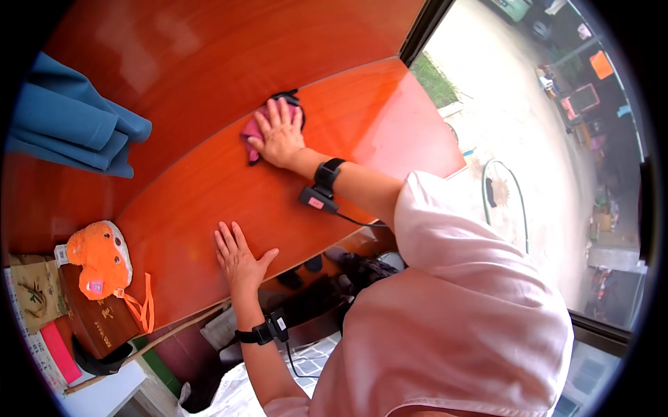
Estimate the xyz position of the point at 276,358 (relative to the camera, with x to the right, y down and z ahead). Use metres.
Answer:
(-0.084, 0.244, 0.284)

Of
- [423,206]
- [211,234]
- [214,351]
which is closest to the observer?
[423,206]

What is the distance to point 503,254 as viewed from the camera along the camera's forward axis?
14.5 cm

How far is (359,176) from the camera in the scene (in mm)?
318

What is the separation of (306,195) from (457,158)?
1.273 feet

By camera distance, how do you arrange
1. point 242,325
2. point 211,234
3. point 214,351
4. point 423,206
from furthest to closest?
point 214,351 > point 211,234 > point 242,325 > point 423,206

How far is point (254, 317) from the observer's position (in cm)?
30.9

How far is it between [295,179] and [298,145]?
86 mm

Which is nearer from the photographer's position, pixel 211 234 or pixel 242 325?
pixel 242 325

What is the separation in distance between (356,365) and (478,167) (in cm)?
203.6

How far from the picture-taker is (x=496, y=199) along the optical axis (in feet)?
5.265

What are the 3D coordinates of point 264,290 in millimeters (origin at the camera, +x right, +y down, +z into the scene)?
(-388, 493, 1221)

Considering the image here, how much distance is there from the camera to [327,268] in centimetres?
128.7

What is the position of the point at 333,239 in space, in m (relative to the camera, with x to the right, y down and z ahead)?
(0.013, 0.068, 0.496)

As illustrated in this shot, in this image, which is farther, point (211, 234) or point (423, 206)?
point (211, 234)

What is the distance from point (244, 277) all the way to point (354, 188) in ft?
0.784

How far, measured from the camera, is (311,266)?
4.162ft

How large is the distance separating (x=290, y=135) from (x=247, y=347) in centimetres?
40.1

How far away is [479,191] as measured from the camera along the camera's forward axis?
157.4 centimetres

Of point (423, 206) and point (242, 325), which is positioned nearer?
point (423, 206)

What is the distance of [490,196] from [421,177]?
1937mm

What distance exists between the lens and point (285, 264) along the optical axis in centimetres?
44.9

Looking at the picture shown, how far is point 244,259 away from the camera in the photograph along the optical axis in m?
0.373
